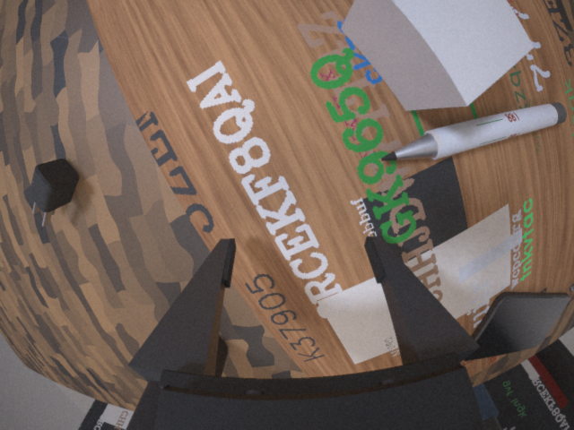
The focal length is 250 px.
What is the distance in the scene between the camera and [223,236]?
0.421 ft

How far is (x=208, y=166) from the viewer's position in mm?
116

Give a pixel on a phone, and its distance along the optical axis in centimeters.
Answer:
(517, 322), 14.0 centimeters

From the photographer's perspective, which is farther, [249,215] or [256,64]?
[249,215]

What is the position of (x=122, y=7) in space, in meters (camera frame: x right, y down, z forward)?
(-0.091, -0.115, 0.085)

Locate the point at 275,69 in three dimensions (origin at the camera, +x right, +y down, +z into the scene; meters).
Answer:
(-0.005, -0.065, 0.100)

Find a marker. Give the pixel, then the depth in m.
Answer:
(480,132), 0.091 m

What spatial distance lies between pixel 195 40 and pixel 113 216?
10.9 centimetres

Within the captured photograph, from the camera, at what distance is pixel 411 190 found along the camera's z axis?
0.12m

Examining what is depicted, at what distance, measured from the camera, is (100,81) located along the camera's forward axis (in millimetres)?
101

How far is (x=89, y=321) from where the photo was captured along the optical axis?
16.5 centimetres

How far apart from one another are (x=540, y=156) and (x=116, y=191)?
0.874 ft

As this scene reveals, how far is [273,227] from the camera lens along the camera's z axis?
12.6cm

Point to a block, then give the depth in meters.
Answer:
(438, 47), 0.052 meters

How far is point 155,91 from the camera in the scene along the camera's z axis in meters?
0.10

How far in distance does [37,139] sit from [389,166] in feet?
0.75

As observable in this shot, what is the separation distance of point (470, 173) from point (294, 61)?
107 millimetres

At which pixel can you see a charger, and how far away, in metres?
[52,186], 0.097 metres

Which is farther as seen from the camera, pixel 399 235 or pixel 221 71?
pixel 399 235

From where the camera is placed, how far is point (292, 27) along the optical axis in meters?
0.09

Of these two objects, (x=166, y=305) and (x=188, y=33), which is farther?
(x=166, y=305)
